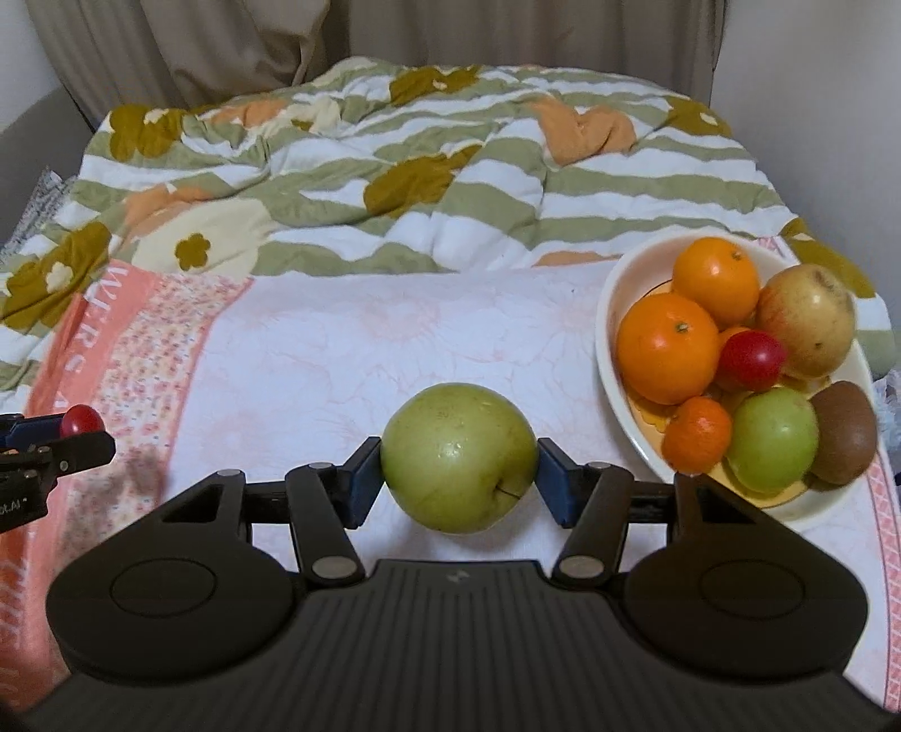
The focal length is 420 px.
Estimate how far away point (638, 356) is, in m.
0.190
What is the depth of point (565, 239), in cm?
56.0
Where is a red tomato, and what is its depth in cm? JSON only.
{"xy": [752, 357], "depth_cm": 16.5}
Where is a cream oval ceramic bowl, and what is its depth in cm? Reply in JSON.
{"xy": [646, 268], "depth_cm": 24.0}
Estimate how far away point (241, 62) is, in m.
0.908
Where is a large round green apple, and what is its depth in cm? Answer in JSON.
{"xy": [458, 448], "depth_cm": 11.4}
